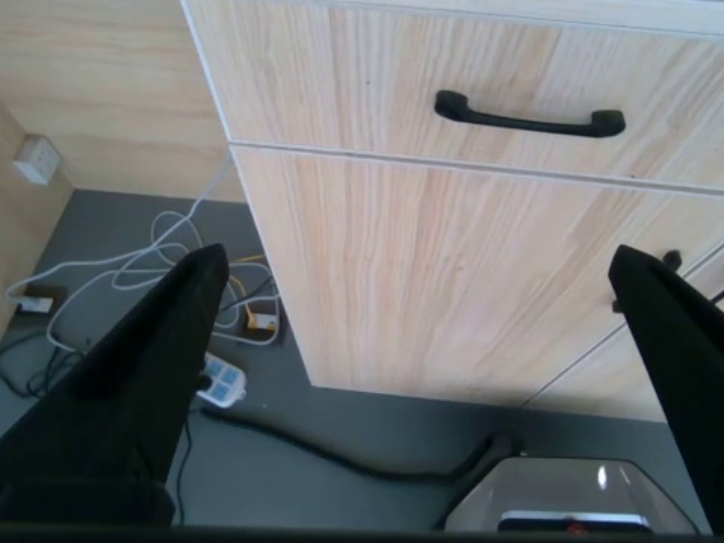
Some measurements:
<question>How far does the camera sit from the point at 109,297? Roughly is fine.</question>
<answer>About 1.12 meters</answer>
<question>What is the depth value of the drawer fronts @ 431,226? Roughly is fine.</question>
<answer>About 0.47 meters</answer>
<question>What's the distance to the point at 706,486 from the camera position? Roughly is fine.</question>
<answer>About 0.09 meters</answer>
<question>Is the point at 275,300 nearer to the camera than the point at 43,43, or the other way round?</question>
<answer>The point at 43,43</answer>
